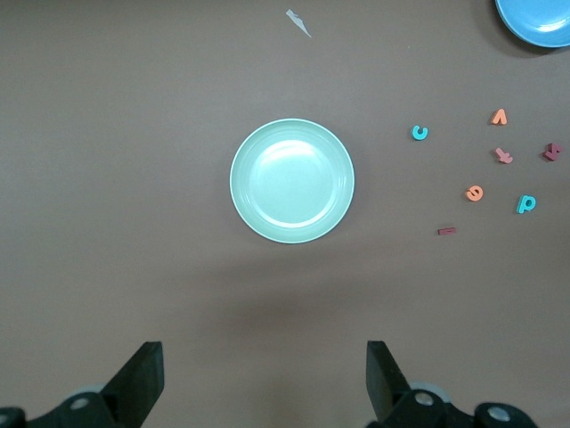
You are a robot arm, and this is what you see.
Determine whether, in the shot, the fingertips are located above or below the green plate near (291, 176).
Below.
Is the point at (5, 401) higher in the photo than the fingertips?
No.
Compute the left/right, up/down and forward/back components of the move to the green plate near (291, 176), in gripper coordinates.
Right 1.6 centimetres, up 9.5 centimetres, forward 41.0 centimetres.
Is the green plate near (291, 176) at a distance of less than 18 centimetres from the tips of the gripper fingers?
No.
